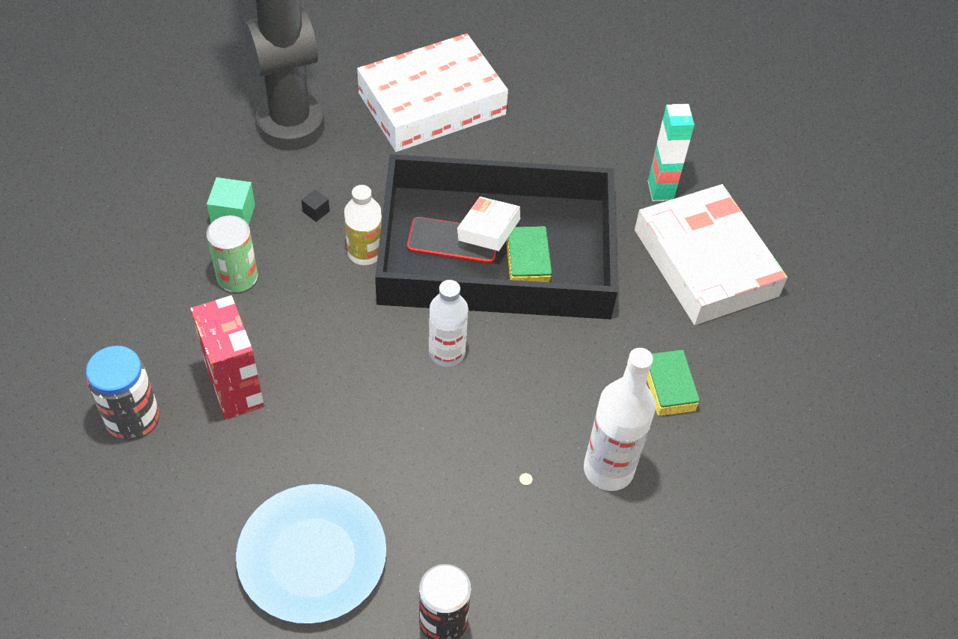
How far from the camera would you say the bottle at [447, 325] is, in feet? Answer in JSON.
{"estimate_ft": 5.8}
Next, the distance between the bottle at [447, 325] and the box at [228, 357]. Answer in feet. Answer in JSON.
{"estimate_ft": 1.1}
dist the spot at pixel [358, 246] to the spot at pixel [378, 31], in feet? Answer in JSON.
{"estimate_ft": 1.9}
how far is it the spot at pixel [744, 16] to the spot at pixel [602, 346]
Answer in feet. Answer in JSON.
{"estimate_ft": 2.8}
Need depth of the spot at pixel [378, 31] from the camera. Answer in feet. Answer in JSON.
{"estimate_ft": 7.5}
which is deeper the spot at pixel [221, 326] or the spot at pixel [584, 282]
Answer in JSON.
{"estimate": "spot at pixel [584, 282]"}
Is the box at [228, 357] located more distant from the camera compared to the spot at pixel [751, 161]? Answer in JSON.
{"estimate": false}
